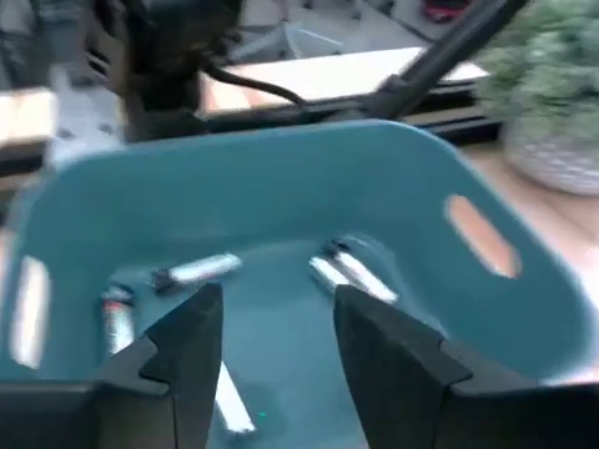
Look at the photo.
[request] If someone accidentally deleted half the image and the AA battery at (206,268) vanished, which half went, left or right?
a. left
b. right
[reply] a
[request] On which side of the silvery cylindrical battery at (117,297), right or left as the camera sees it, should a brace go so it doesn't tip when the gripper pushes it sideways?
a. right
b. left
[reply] b
